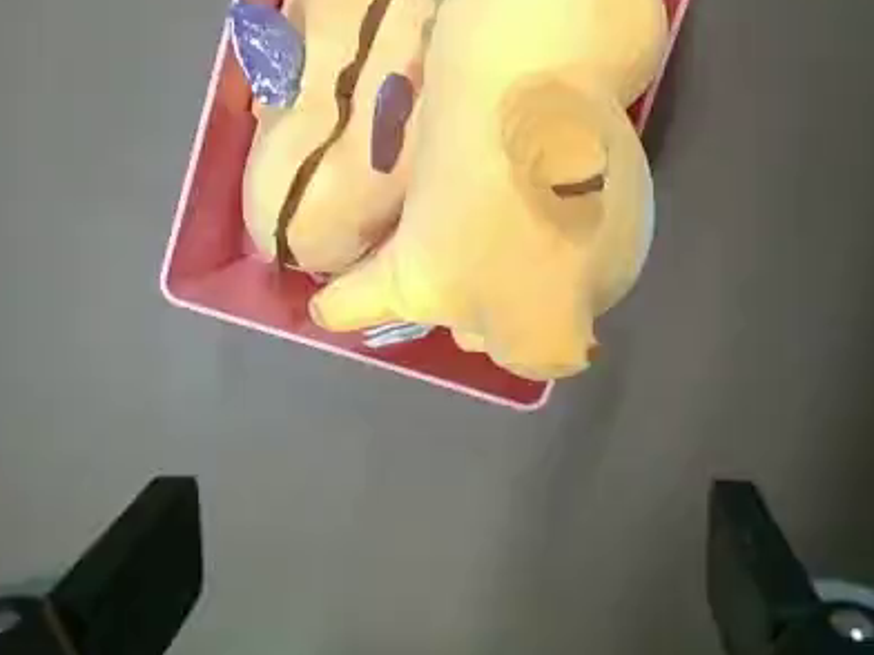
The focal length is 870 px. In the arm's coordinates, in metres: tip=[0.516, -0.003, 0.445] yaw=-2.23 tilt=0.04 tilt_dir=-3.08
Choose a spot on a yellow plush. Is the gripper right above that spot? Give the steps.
Yellow plush: at (518, 239)
Going straight down, the gripper lands at: (482, 238)
Offset right in the image ≈ 0.016 m
Offset up in the image ≈ 0.001 m
Image right, in the arm's axes = (cos(yaw), sin(yaw)) = (cos(-2.23), sin(-2.23)) = (-0.612, -0.790)
Image up, in the arm's axes = (-sin(yaw), cos(yaw)) = (0.790, -0.612)
Move = offset right × image right + offset up × image up = 0.016 × (-0.612, -0.790) + 0.001 × (0.790, -0.612) = (-0.009, -0.013) m
New position = tip + move = (0.516, -0.003) + (-0.009, -0.013) = (0.507, -0.016) m
Distance to move = √((-0.009)² + (-0.013)²) = 0.016 m
Lined up (within 0.02 m)? 0.016 < 0.02, so yes
